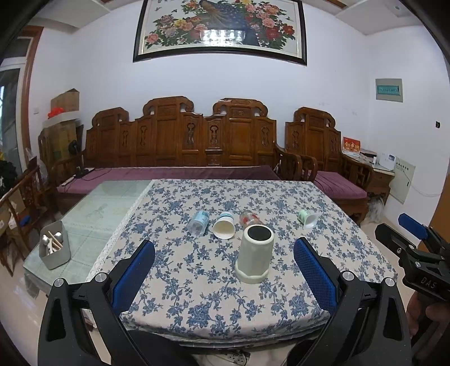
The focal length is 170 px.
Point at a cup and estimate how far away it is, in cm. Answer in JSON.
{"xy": [255, 253], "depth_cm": 34.9}
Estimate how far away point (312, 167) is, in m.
1.089
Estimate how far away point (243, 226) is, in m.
0.562
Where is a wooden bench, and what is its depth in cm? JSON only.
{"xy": [183, 140], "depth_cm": 156.0}
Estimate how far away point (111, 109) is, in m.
1.431
